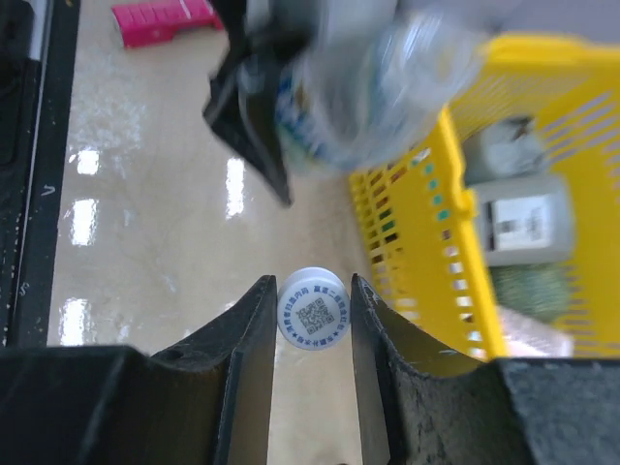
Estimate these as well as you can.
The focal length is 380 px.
With the camera at the origin and axes x right, y down, z forward, what are the coordinates of the bottle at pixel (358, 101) in mm?
(18, -62, 171)

